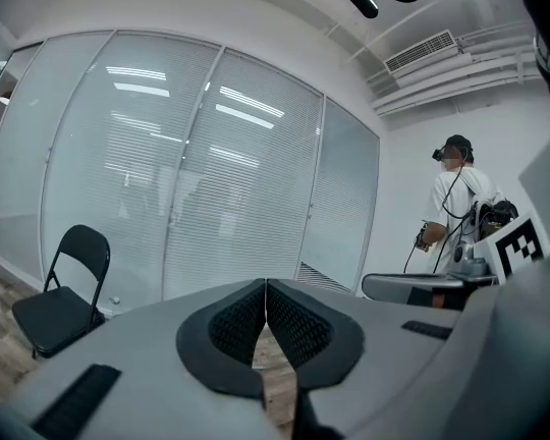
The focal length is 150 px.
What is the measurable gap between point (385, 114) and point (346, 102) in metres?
0.905

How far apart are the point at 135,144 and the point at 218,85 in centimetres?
85.1

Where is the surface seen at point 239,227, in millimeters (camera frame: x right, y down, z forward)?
(-289, 66, 1248)

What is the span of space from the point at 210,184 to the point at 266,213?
20.71 inches

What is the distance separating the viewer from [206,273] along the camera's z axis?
46.42 inches

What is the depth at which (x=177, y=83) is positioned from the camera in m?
0.832

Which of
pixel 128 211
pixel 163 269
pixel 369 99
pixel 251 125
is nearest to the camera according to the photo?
pixel 128 211

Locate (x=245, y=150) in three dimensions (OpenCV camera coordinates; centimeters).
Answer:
(-23.9, -58.1, 118.2)

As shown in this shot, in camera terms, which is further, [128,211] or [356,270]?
[356,270]

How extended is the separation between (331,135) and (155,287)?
7.502ft

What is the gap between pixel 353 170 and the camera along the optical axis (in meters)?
1.769

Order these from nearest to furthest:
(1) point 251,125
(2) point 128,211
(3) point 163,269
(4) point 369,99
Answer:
1. (2) point 128,211
2. (3) point 163,269
3. (1) point 251,125
4. (4) point 369,99

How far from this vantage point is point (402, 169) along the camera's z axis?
1.951 m

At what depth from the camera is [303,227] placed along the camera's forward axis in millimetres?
1515

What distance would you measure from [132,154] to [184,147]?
40.6cm

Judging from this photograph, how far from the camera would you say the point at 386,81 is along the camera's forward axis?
1666 millimetres

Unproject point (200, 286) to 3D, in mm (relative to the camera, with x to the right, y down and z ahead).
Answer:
(-617, 574, 1170)

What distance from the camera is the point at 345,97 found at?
163.3 centimetres

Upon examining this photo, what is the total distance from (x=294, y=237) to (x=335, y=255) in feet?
2.076

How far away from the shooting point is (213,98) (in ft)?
3.252

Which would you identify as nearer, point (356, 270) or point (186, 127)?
point (186, 127)

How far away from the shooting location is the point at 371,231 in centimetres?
203.5

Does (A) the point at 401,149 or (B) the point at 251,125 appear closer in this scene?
(B) the point at 251,125
